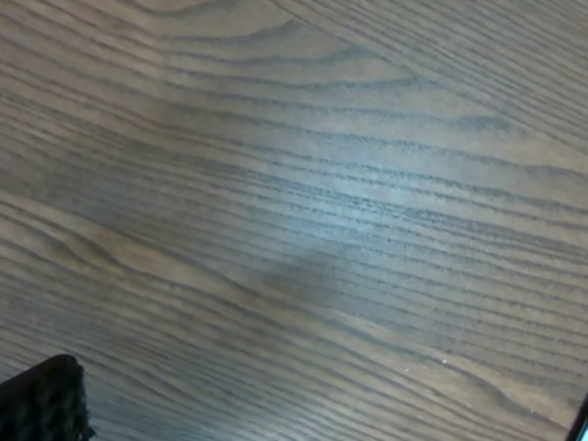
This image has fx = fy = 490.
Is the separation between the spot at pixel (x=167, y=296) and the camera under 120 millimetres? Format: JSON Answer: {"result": false}
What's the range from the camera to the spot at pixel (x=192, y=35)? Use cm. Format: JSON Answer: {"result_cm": 22.3}
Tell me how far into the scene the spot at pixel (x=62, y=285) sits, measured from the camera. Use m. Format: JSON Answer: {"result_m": 0.219}
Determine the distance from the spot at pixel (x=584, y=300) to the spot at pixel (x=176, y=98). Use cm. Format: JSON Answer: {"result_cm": 22.7}
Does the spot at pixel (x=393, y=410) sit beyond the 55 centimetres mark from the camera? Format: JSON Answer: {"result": false}
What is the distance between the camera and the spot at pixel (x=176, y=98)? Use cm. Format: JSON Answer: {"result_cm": 22.3}
